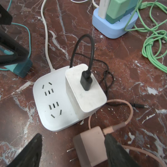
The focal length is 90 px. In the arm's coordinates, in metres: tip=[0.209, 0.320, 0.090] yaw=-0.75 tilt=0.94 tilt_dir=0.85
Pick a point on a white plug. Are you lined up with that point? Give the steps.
White plug: pixel (85, 92)
Where the gripper would land if lowered straight down: (72, 136)
Gap right in the image ≈ 0.016 m
Gap up in the image ≈ 0.042 m
Image right, in the arm's axes = (cos(yaw), sin(yaw)) = (cos(-0.75), sin(-0.75)) = (0.732, -0.682)
Image up, in the arm's axes = (-sin(yaw), cos(yaw)) = (0.682, 0.732)
Move = gap right * image right + gap up * image up = 0.016 * (0.732, -0.682) + 0.042 * (0.682, 0.732) = (0.040, 0.020) m
New position = tip + move = (0.209, 0.320) + (0.040, 0.020) = (0.249, 0.340) m
Length of the move = sqrt(0.040^2 + 0.020^2) = 0.045 m
Lined up (within 0.02 m)? 0.045 >= 0.02, so no
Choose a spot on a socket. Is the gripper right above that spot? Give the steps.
Socket: pixel (56, 101)
Where the gripper would land if lowered straight down: (72, 136)
Gap right in the image ≈ -0.028 m
Gap up in the image ≈ 0.051 m
Image right, in the arm's axes = (cos(yaw), sin(yaw)) = (cos(-0.75), sin(-0.75)) = (0.732, -0.682)
Image up, in the arm's axes = (-sin(yaw), cos(yaw)) = (0.682, 0.732)
Move = gap right * image right + gap up * image up = -0.028 * (0.732, -0.682) + 0.051 * (0.682, 0.732) = (0.014, 0.056) m
New position = tip + move = (0.209, 0.320) + (0.014, 0.056) = (0.223, 0.376) m
Length of the move = sqrt(0.014^2 + 0.056^2) = 0.058 m
Lined up (within 0.02 m)? 0.058 >= 0.02, so no
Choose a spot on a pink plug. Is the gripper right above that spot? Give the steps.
Pink plug: pixel (91, 145)
Where the gripper would land if lowered straight down: (72, 136)
Gap right in the image ≈ 0.027 m
Gap up in the image ≈ -0.011 m
Image right, in the arm's axes = (cos(yaw), sin(yaw)) = (cos(-0.75), sin(-0.75)) = (0.732, -0.682)
Image up, in the arm's axes = (-sin(yaw), cos(yaw)) = (0.682, 0.732)
Move = gap right * image right + gap up * image up = 0.027 * (0.732, -0.682) + (-0.011) * (0.682, 0.732) = (0.012, -0.026) m
New position = tip + move = (0.209, 0.320) + (0.012, -0.026) = (0.221, 0.294) m
Length of the move = sqrt(0.012^2 + (-0.026)^2) = 0.029 m
Lined up (within 0.02 m)? 0.029 >= 0.02, so no
